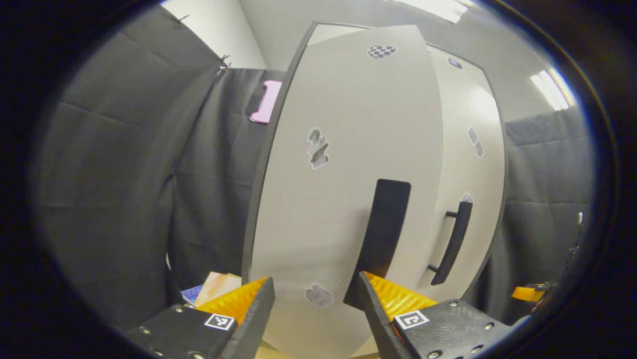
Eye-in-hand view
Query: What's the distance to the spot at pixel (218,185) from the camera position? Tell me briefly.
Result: Looks like 0.915 meters.
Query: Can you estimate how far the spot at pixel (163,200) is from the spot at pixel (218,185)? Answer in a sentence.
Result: It's about 0.357 meters.
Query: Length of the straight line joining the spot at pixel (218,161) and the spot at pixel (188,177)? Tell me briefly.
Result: Close to 0.214 meters.
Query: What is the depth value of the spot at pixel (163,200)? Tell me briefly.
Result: 0.753 meters.
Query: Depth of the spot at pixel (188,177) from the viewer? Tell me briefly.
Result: 0.869 meters, roughly.
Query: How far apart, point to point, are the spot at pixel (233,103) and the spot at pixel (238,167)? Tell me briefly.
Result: Approximately 0.474 meters.
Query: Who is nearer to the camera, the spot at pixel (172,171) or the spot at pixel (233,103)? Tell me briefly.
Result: The spot at pixel (172,171), I think.
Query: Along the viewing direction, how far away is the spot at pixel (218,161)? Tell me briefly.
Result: Depth: 0.932 meters.
